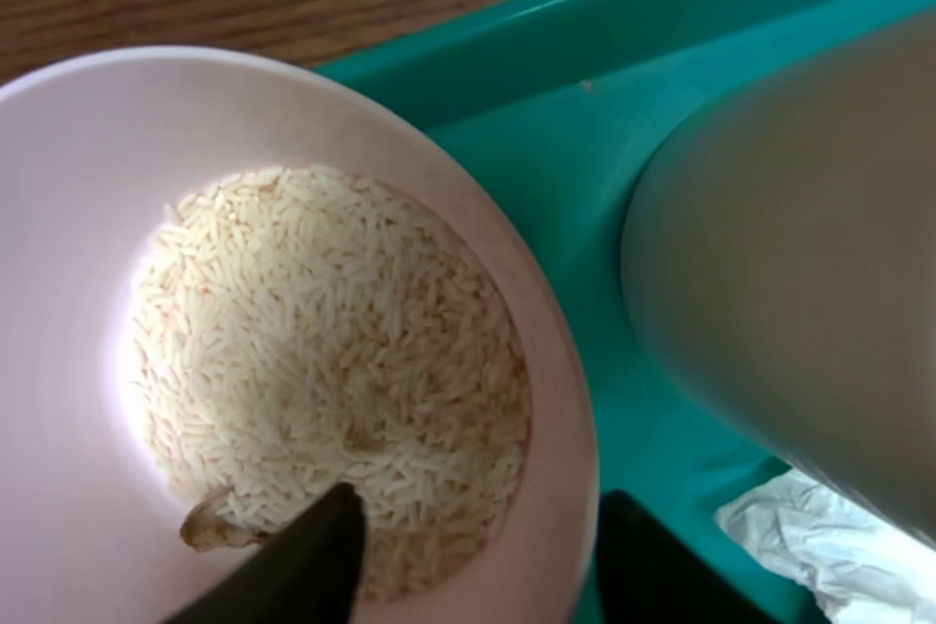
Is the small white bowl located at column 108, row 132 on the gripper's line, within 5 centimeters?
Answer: Nope.
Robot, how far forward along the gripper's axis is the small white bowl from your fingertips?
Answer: 2.1 centimeters.
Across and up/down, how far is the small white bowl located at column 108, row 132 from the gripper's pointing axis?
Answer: 5.8 centimeters to the left / 5.9 centimeters up.
